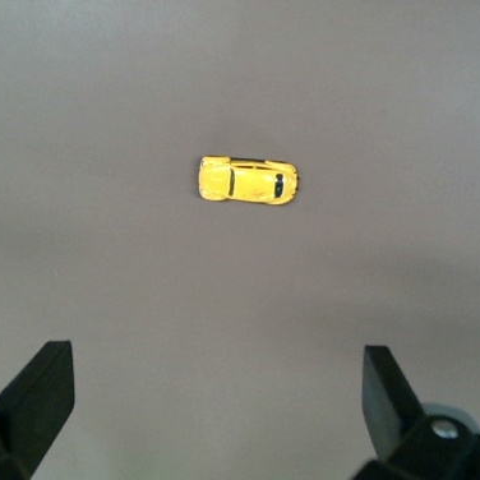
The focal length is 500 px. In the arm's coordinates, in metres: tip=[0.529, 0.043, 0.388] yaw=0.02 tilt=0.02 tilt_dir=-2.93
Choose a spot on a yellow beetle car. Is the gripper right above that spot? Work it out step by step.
Yellow beetle car: at (255, 180)
Spot straight below the gripper: (249, 191)
Offset right in the image ≈ 0.007 m
Offset up in the image ≈ 0.011 m
Image right, in the arm's axes = (cos(yaw), sin(yaw)) = (cos(0.02), sin(0.02)) = (1.000, 0.020)
Image up, in the arm's axes = (-sin(yaw), cos(yaw)) = (-0.020, 1.000)
Move = offset right × image right + offset up × image up = 0.007 × (1.000, 0.020) + 0.011 × (-0.020, 1.000) = (0.007, 0.011) m
New position = tip + move = (0.529, 0.043) + (0.007, 0.011) = (0.536, 0.054) m
Distance to move = √(0.007² + 0.011²) = 0.013 m
Lined up (within 0.02 m)? 0.013 < 0.02, so yes
